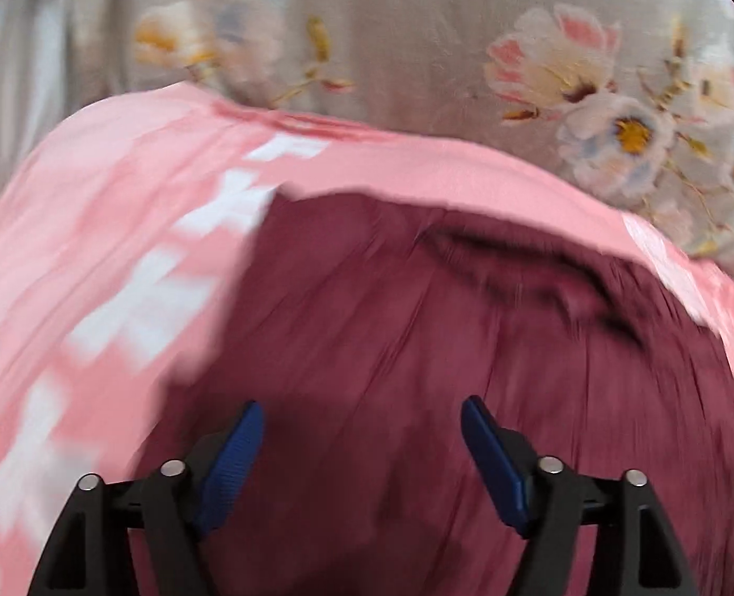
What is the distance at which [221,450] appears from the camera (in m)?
0.08

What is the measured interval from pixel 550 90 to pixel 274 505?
0.51 metres

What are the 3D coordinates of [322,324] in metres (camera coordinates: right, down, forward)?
(-0.026, 0.015, 0.188)

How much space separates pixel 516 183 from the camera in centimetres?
36.8

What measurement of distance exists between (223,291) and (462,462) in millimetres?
194

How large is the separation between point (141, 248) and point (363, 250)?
204mm

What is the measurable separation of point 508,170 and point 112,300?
18.56 inches

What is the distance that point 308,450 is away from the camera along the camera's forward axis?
13.7 centimetres

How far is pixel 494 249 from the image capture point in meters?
0.26

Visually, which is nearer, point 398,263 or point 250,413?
point 250,413

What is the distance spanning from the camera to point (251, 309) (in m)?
0.18

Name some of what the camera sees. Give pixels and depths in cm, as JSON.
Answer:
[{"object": "flowered bedsheet", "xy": [439, 51], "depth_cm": 31.4}]

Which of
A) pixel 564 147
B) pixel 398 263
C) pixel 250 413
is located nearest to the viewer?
pixel 250 413

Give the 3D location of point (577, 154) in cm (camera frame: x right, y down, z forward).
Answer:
(32.7, -22.6, 38.9)

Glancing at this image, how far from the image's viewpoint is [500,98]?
1.148 ft

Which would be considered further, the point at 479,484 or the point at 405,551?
the point at 479,484

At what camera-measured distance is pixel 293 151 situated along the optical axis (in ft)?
1.24

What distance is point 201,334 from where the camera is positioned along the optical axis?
0.632 feet
